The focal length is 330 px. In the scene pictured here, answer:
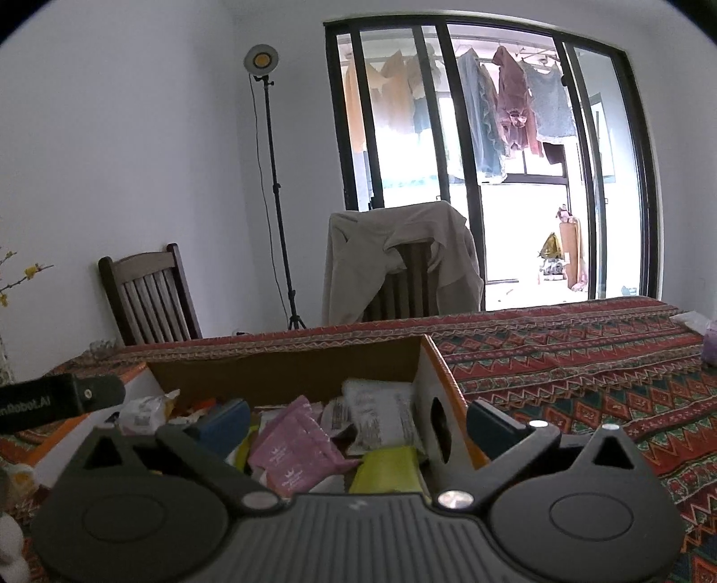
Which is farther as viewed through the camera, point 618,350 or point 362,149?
point 362,149

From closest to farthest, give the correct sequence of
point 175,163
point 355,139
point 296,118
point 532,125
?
1. point 175,163
2. point 296,118
3. point 355,139
4. point 532,125

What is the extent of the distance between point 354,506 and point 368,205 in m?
1.98

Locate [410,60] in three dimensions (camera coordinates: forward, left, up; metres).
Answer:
(1.833, -0.367, 1.904)

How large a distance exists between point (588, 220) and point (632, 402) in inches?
85.65

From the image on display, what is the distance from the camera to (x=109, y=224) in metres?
0.76

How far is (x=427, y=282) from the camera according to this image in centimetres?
111.6

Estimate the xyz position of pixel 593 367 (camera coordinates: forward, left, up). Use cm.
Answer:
(33.4, -28.7, -5.3)

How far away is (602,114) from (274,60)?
273.7cm

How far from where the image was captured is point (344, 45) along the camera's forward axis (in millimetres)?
1606

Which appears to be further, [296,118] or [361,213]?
[296,118]

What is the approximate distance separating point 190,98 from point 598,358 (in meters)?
1.73

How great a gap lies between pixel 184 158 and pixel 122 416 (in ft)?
4.31

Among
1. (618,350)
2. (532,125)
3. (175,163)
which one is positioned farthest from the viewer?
(532,125)

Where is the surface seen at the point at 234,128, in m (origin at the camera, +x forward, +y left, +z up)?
(1.617, 0.733, 1.144)

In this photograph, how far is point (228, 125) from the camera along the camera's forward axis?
154.5cm

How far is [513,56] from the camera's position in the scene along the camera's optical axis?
1995 mm

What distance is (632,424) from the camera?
0.22 m

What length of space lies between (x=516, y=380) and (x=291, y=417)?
0.818 feet

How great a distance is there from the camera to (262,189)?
68.93 inches

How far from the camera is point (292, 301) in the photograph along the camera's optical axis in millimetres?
1734

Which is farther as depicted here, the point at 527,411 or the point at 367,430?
the point at 527,411

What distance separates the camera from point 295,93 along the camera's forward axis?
5.278ft
